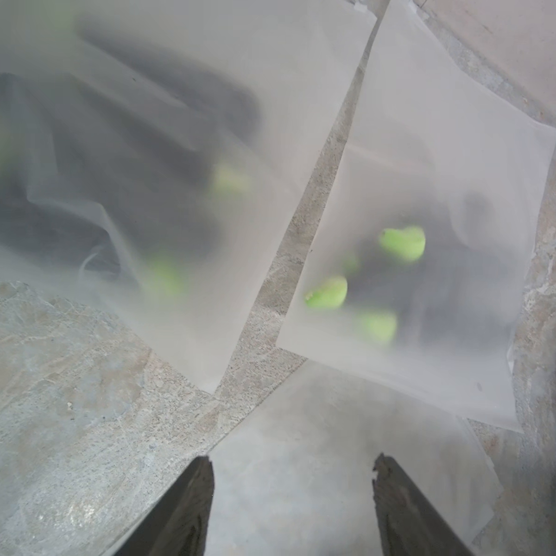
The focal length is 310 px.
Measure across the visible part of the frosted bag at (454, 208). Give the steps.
Actual size ≈ 32.1 cm
Opposite edges: (397, 388), (492, 93)
Size in the image = √((492 − 397)² + (388 − 93)²) = 310 px
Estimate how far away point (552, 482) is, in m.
0.351
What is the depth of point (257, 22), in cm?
25.1
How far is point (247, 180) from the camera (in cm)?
24.6
